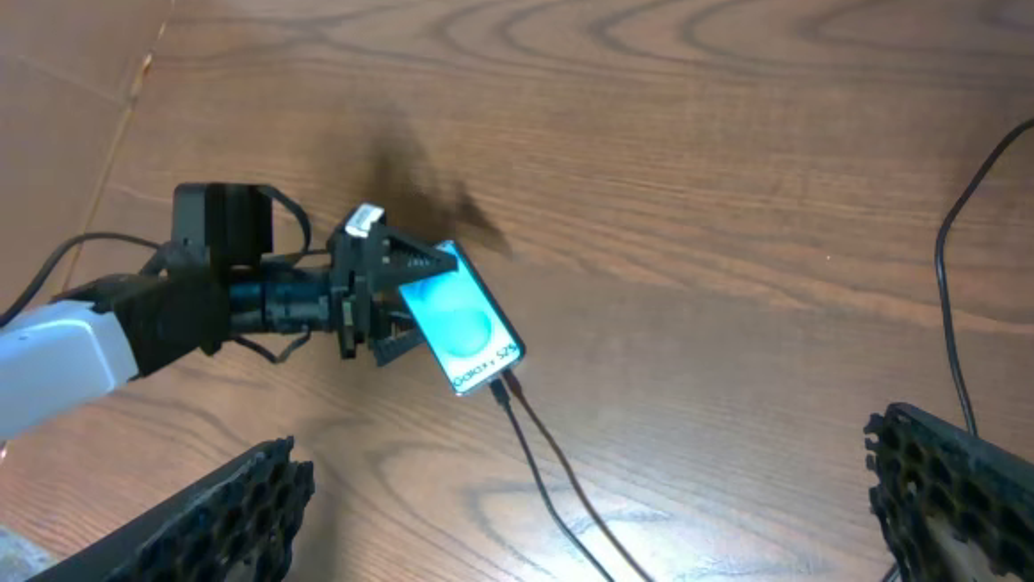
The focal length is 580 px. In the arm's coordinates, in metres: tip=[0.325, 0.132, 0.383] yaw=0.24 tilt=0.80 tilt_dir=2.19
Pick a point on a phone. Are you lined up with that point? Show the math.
Phone: at (476, 344)
Going straight down, the gripper lands at: (744, 445)
Offset right in the picture ≈ -0.205 m
Offset up in the picture ≈ 0.079 m
Picture right, in the arm's axes = (cos(yaw), sin(yaw)) = (cos(0.24), sin(0.24)) = (0.971, 0.238)
Picture up, in the arm's axes = (-sin(yaw), cos(yaw)) = (-0.238, 0.971)
Move = offset right × picture right + offset up × picture up = -0.205 × (0.971, 0.238) + 0.079 × (-0.238, 0.971) = (-0.218, 0.028) m
New position = tip + move = (0.325, 0.132) + (-0.218, 0.028) = (0.107, 0.160) m
Length of the move = √((-0.218)² + 0.028²) = 0.220 m
Lined up (within 0.02 m)? 0.220 ≥ 0.02, so no
